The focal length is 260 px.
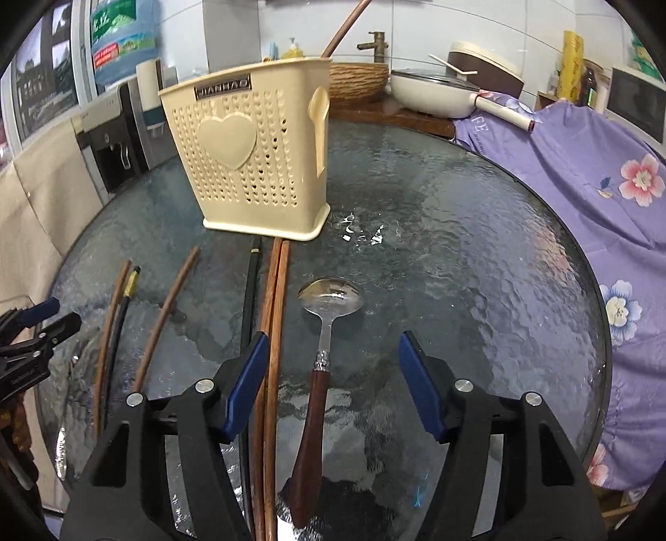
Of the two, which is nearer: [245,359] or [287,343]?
[245,359]

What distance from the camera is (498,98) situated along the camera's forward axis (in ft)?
1.681

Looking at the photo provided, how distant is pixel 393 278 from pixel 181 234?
0.231 m

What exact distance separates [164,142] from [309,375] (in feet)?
3.179

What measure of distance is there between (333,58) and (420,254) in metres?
1.090

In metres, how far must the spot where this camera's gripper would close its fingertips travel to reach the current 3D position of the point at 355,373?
0.038

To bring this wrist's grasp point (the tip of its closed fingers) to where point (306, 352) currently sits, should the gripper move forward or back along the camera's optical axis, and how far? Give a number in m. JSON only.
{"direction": "forward", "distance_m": 0.032}

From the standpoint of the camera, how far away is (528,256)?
21.9 cm

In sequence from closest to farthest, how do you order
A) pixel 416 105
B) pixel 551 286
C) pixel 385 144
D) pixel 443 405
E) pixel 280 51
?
pixel 443 405
pixel 551 286
pixel 385 144
pixel 416 105
pixel 280 51

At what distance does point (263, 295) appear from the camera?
0.193 metres

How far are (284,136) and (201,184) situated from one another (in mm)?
107

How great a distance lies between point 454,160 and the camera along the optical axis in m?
0.385

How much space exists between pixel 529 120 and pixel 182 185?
0.787 m

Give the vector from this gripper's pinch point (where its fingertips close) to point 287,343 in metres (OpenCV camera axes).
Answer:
(-0.032, 0.014, 0.037)

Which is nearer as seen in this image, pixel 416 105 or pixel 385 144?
pixel 385 144

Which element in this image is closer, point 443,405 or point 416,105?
point 443,405

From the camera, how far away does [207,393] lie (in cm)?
6.7

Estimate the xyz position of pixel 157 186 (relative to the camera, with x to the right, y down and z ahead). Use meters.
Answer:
(-0.308, -0.145, 0.356)

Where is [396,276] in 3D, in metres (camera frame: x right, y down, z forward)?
(0.052, 0.006, 0.205)

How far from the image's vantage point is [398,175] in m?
0.332

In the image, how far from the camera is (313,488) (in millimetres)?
92

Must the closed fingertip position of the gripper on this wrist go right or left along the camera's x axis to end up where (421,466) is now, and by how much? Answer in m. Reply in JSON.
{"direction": "right", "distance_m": 0.049}

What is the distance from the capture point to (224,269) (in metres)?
0.213

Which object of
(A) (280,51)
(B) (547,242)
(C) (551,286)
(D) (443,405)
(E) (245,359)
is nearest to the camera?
(D) (443,405)

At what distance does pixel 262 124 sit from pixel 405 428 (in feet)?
0.722

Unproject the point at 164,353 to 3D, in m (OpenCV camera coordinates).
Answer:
(-0.126, 0.064, 0.155)

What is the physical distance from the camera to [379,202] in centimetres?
28.1
